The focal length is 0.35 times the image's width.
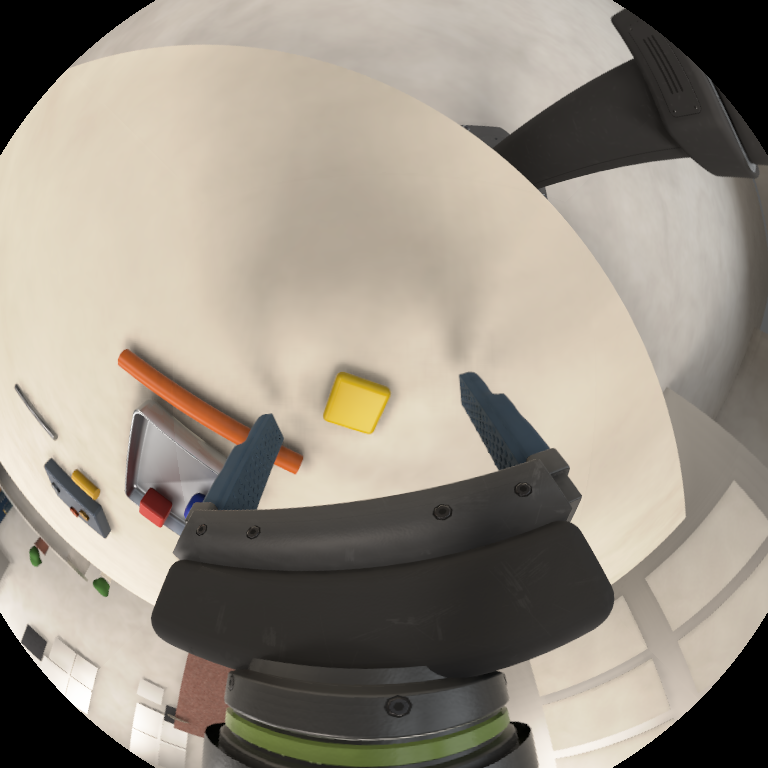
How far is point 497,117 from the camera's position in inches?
23.02

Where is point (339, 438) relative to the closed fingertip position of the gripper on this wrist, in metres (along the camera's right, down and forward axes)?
(-0.021, 0.025, 0.035)

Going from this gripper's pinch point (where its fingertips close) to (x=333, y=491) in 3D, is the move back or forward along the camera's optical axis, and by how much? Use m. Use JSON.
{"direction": "forward", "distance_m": 0.059}

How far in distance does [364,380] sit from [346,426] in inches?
1.32

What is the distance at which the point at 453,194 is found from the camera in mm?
122

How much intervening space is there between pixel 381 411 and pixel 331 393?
3.3 cm

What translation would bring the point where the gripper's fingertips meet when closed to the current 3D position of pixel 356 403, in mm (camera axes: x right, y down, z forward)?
(-6, -2, 11)

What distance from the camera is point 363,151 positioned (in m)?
0.109

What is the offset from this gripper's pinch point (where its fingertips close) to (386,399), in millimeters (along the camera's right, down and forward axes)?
(12, -5, 12)

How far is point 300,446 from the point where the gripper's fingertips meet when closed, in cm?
7.1

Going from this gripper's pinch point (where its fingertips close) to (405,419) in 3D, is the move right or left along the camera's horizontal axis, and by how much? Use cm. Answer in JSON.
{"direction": "right", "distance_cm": 2.5}

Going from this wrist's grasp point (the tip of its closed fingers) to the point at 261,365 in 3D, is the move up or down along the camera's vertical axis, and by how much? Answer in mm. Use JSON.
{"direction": "up", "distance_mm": 26}

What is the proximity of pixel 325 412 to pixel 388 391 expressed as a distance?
0.139 ft

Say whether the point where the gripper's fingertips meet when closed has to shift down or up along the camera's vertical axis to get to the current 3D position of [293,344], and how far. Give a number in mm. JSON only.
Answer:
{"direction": "up", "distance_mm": 38}

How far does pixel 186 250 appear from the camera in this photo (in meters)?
0.124

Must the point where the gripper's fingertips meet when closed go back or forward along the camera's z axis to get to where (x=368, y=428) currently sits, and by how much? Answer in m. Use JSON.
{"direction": "forward", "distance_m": 0.020}

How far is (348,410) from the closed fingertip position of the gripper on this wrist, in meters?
0.018

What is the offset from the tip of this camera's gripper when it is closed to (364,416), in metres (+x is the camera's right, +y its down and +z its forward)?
(-0.002, 0.006, 0.016)

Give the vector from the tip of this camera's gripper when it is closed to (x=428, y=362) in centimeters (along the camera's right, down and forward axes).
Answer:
(3.8, -2.8, 1.3)

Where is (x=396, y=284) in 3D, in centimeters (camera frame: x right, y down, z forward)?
(0.7, -5.6, 14.5)
